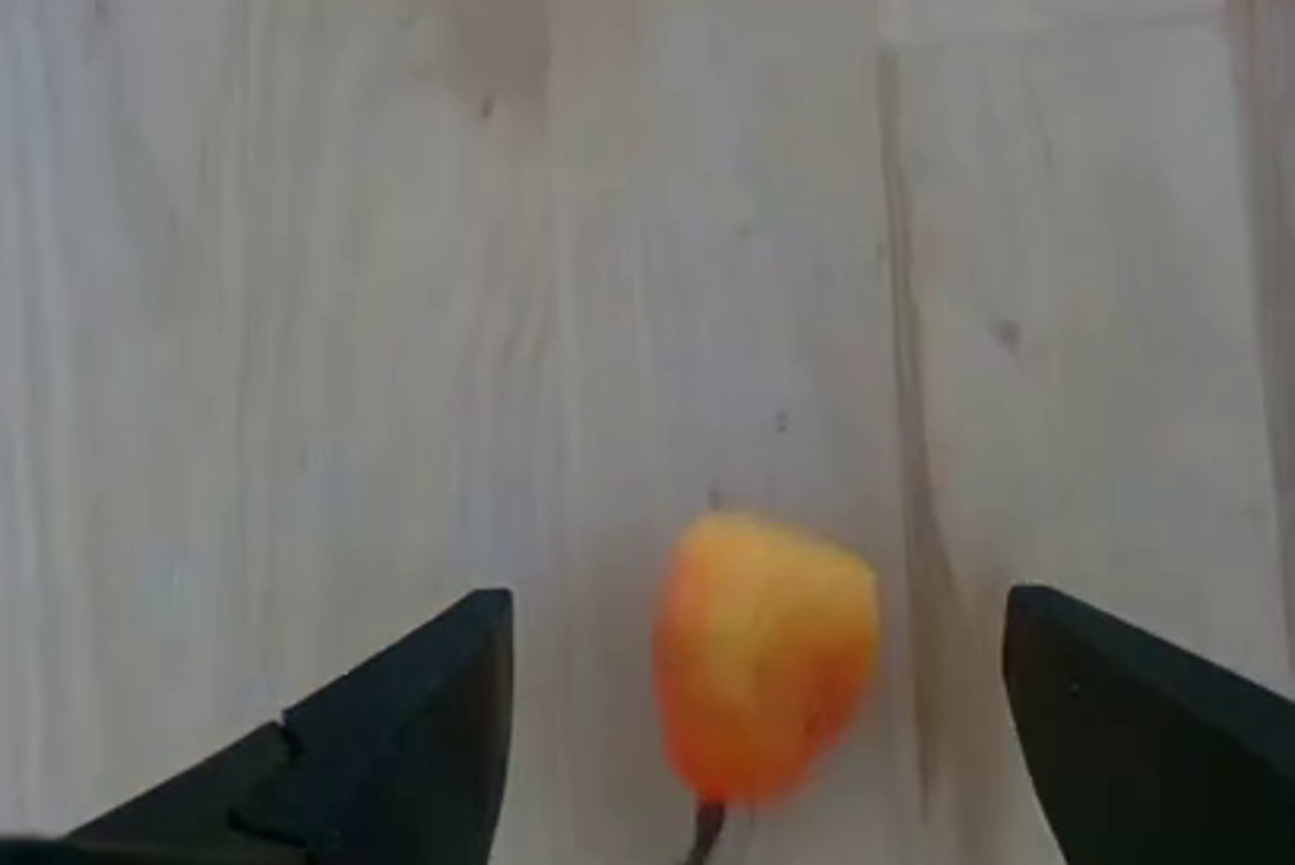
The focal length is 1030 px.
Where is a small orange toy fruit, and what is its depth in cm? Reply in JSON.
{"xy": [767, 613], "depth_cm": 11.4}
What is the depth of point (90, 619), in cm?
14.7
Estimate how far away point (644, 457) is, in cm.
13.9
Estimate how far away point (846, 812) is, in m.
0.132
